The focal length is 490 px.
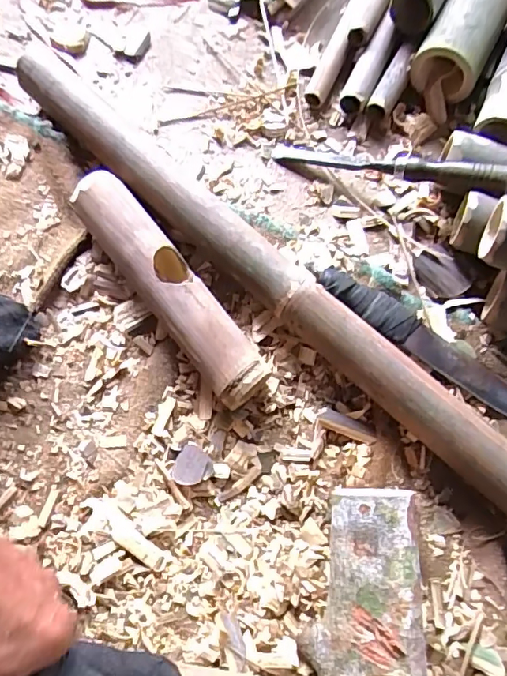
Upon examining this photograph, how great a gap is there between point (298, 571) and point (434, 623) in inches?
4.82

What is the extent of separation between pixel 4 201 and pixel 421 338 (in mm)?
466

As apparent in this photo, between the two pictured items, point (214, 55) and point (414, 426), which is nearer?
point (414, 426)

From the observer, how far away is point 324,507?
442 millimetres

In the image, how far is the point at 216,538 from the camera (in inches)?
17.39

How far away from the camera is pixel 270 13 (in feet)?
1.998

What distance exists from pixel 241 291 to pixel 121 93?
29.5 cm

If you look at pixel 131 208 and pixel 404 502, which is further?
pixel 131 208

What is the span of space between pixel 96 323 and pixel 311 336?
21.9cm

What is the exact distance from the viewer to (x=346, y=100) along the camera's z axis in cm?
56.0

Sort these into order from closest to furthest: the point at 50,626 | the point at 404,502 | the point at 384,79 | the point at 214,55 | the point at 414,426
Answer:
the point at 50,626 < the point at 404,502 < the point at 414,426 < the point at 384,79 < the point at 214,55

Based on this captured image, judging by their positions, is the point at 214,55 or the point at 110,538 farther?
the point at 214,55

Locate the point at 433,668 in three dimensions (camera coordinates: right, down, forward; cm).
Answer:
(15.3, 28.1, 40.6)

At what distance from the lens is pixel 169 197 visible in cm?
49.6

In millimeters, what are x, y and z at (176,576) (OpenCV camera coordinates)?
(-69, 213, 431)

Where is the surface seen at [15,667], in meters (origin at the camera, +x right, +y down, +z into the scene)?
(-0.118, 0.164, 0.237)

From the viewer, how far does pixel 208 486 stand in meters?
0.454

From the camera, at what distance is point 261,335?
1.612 feet

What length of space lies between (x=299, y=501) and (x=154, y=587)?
15.0 centimetres

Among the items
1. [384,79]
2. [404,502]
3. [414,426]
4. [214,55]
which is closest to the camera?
[404,502]

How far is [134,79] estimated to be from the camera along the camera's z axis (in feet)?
1.988

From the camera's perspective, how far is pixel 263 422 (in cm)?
47.7

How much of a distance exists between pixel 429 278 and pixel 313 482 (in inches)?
9.43
